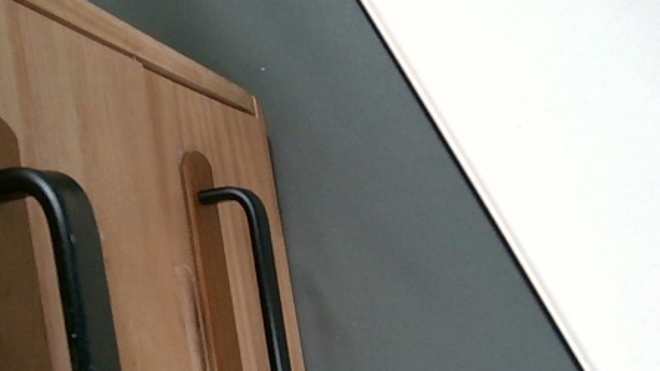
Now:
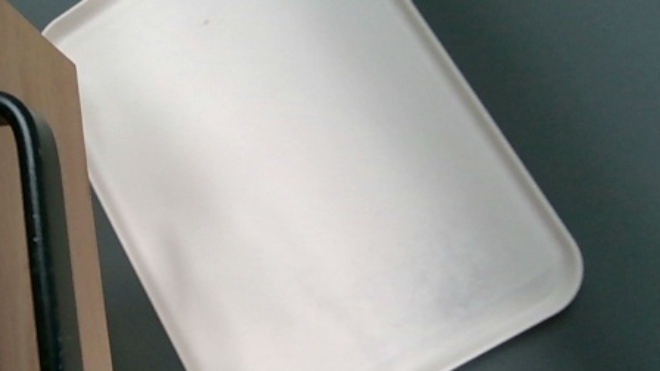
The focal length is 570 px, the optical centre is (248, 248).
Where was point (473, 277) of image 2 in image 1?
out of view
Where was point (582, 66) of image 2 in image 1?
out of view
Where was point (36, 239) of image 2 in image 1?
moved
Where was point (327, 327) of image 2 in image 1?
out of view
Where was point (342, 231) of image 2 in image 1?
out of view
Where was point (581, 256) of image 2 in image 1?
out of view
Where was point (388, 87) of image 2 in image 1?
out of view
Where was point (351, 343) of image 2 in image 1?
out of view
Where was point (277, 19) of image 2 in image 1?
out of view
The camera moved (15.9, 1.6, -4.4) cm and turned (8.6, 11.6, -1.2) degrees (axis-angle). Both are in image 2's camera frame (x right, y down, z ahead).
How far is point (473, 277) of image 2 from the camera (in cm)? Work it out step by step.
Same point in image 1: out of view, so can't triangulate
Depth ≈ 38.3 cm
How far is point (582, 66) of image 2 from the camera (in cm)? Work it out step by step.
Same point in image 1: out of view, so can't triangulate
Depth ≈ 38.3 cm
